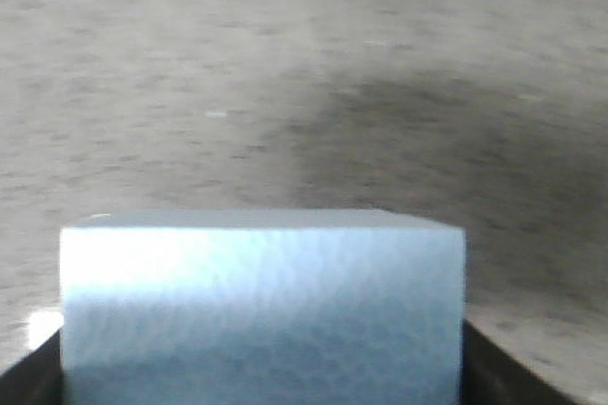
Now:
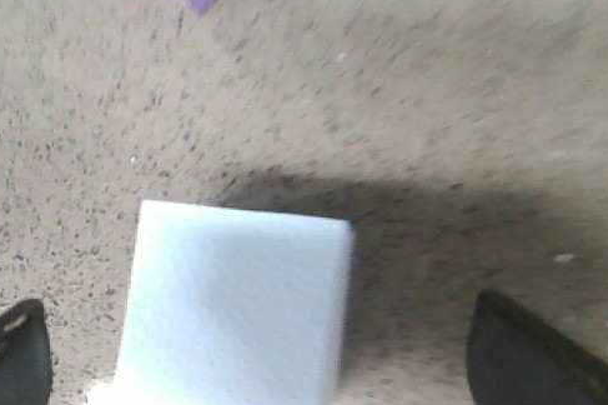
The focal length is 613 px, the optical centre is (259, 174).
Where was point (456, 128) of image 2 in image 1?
[59, 79]
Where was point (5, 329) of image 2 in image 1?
on the gripper
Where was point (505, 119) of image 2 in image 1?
[103, 67]
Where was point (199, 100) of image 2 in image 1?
out of view
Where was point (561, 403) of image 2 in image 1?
on the gripper
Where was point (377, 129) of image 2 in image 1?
out of view
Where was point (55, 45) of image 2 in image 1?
out of view
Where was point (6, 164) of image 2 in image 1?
out of view
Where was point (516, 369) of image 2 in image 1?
on the gripper
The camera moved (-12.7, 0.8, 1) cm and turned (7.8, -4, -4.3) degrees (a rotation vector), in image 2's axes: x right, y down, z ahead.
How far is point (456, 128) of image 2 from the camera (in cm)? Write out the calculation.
In image 1: (59, 79)
Lens distortion: small
With the camera's turn undone = (59, 79) rotated by (-7.8, 4, 4.3) degrees = (112, 152)
Disparity in x = 112 - 456 = -344 px
Pixels from centre = 112 - 259 = -147 px
Depth = (focal length × move right - pixels from centre × move ahead) / disparity = (613 × (-12.7) - (-147) × 1) / (-344) = (-7785.1 - (-147)) / (-344) = -7638.1 / (-344) = 22.2 cm
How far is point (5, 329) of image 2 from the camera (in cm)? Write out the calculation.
In image 1: it moves with the camera, so can't triangulate
Depth ≈ 9.1 cm
